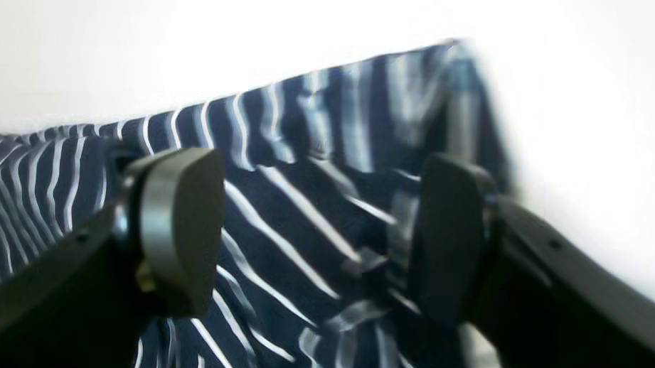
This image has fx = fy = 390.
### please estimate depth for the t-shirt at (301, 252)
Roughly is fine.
~9 inches

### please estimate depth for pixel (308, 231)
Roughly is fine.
~9 inches

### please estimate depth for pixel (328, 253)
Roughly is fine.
~9 inches

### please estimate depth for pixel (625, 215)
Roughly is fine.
~7 inches

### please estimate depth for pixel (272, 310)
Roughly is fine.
~10 inches

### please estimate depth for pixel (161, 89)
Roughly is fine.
~11 inches

